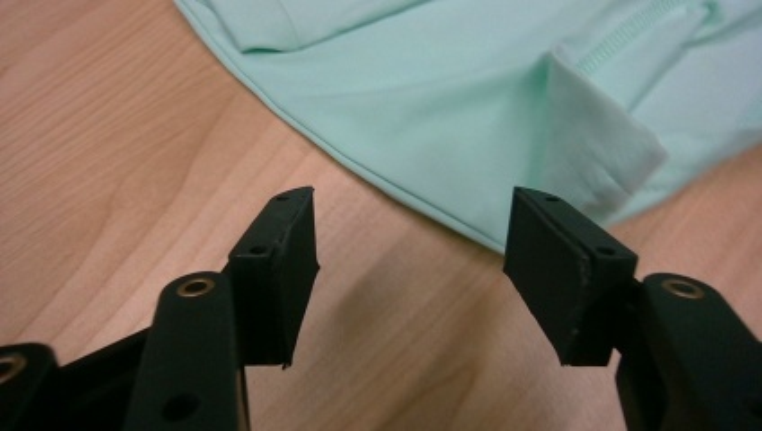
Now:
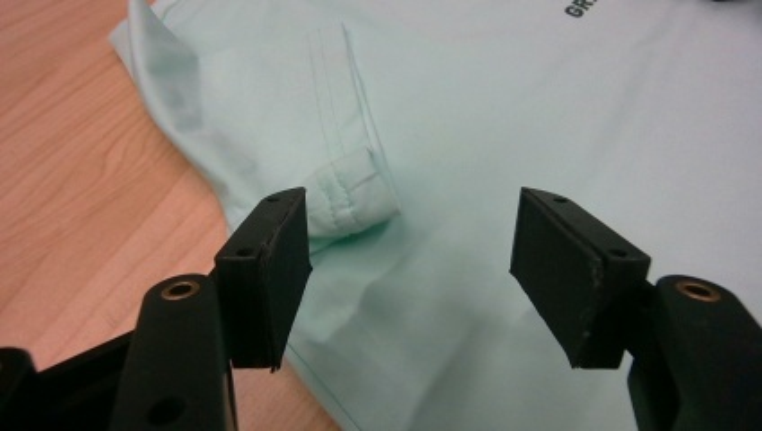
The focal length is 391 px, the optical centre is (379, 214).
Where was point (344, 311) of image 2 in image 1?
[517, 148]
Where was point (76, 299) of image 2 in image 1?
[268, 129]
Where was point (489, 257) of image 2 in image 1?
[654, 111]
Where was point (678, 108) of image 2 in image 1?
out of view
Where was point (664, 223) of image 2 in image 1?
out of view
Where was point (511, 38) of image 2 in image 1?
out of view
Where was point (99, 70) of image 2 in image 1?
out of view
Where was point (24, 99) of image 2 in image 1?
out of view
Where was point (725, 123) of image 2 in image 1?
out of view
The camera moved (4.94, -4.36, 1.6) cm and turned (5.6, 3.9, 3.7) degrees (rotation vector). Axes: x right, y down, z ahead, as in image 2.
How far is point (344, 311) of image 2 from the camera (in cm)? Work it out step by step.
In image 1: (517, 148)
Lens distortion: small
Corrected for the turn = (517, 148) rotated by (-5.6, -3.9, -3.7) degrees = (483, 180)
Disparity in x = 483 − 344 = 139 px
Pixels from centre = 483 − 379 = 104 px
Depth = (focal length × move right − pixels from centre × move ahead) / disparity = (391 × 4.94 − 104 × 1.6) / 139 = (1931.54 − 166.4) / 139 = 1765.14 / 139 = 12.7 cm
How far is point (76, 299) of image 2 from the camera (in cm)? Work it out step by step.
In image 1: (268, 129)
Lens distortion: small
Corrected for the turn = (268, 129) rotated by (-5.6, -3.9, -3.7) degrees = (237, 175)
Disparity in x = 237 − 76 = 161 px
Pixels from centre = 237 − 379 = -142 px
Depth = (focal length × move right − pixels from centre × move ahead) / disparity = (391 × 4.94 − (-142) × 1.6) / 161 = (1931.54 − (-227.2)) / 161 = 2158.74 / 161 = 13.4 cm
